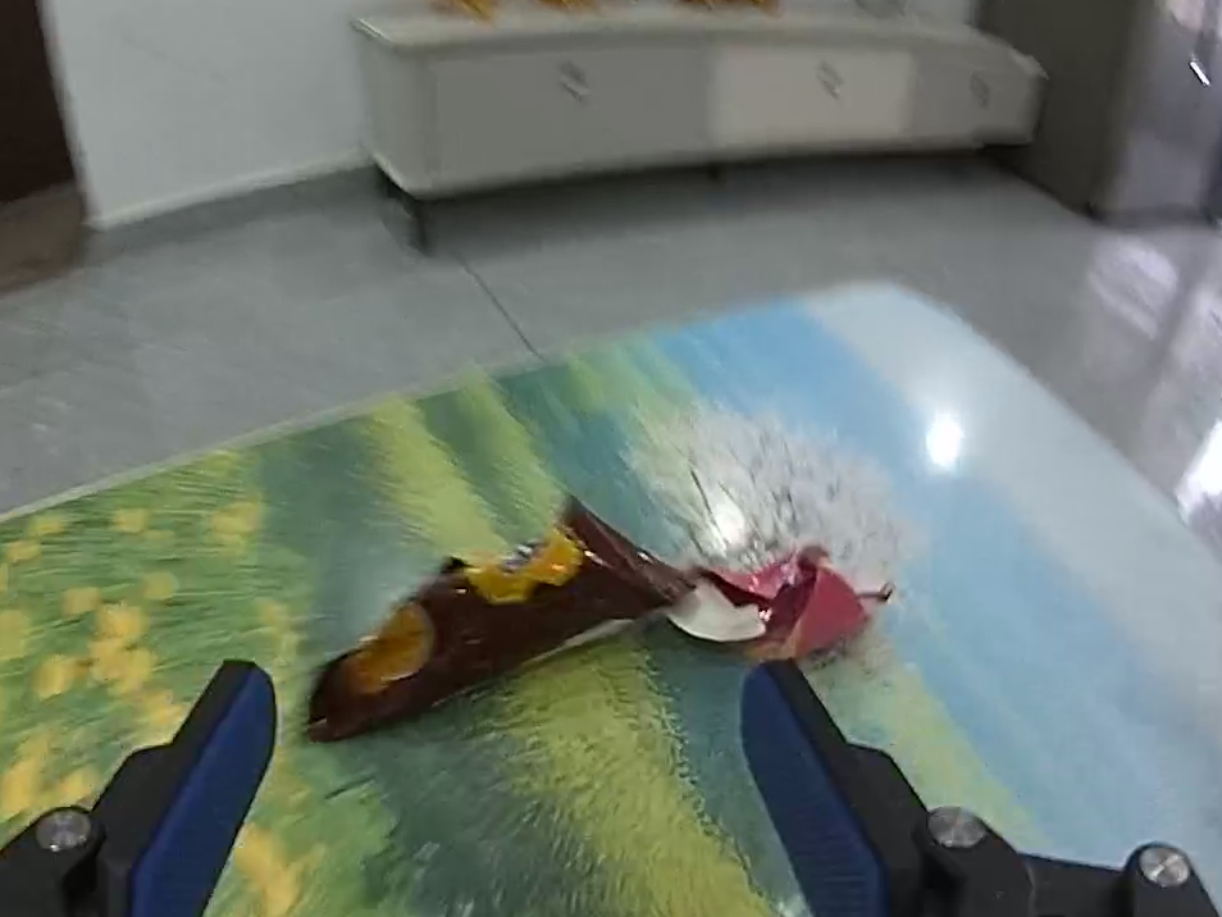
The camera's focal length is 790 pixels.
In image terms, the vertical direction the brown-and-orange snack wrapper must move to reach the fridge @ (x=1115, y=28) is up.
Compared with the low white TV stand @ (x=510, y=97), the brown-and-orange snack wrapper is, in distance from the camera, closer.
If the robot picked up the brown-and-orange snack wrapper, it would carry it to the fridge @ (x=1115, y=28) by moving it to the right in the frame.
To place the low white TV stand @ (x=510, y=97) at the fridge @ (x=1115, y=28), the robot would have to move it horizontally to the right in the image.
